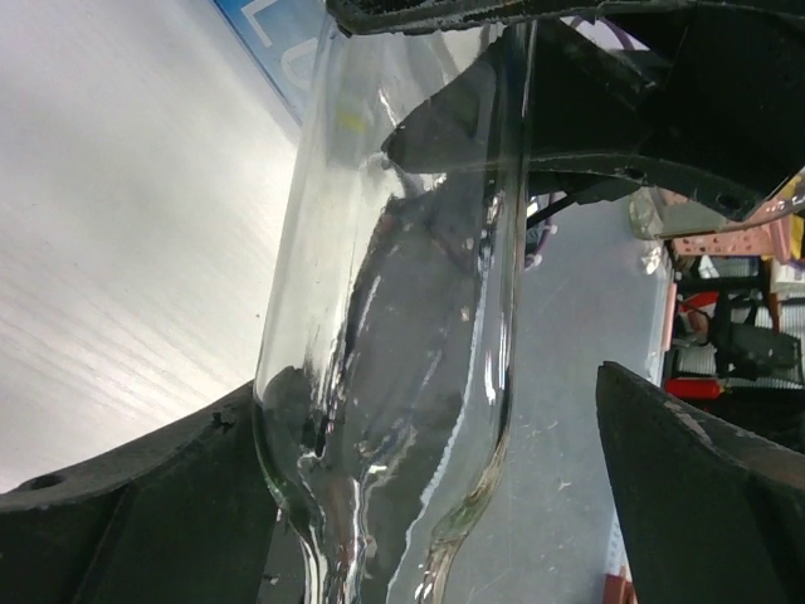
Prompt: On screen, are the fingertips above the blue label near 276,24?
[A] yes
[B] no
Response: B

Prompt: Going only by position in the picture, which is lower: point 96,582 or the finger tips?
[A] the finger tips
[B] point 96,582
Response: B

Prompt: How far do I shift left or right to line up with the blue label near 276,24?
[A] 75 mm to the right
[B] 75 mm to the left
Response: B

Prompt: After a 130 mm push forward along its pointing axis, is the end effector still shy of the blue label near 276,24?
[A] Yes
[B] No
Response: A

